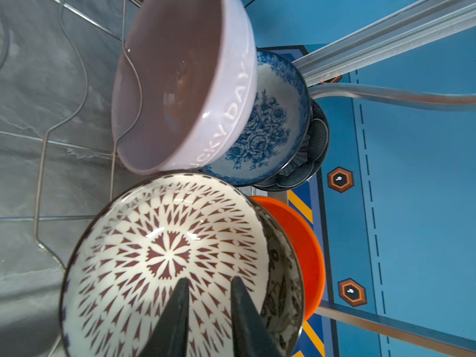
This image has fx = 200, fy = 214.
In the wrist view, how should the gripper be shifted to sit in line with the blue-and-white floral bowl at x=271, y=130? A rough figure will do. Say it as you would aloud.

right: six centimetres, up: three centimetres

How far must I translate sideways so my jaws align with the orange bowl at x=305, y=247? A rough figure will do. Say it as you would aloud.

right: eight centimetres

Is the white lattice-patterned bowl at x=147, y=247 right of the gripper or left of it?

left

